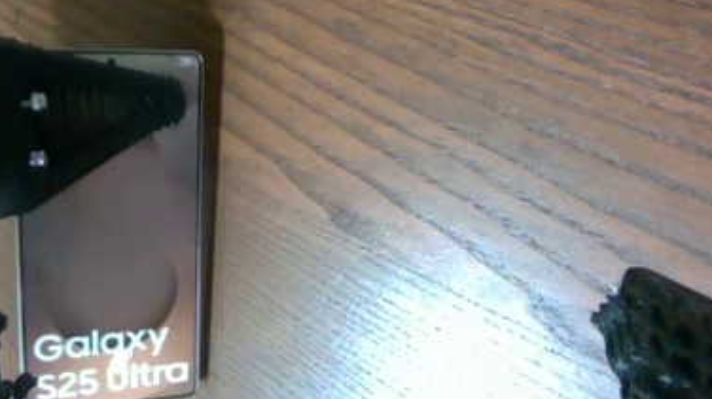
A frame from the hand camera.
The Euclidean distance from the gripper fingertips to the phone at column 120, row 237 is 7.1 inches.
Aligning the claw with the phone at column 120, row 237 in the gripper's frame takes 2.7 inches to the left and 3.3 inches down.
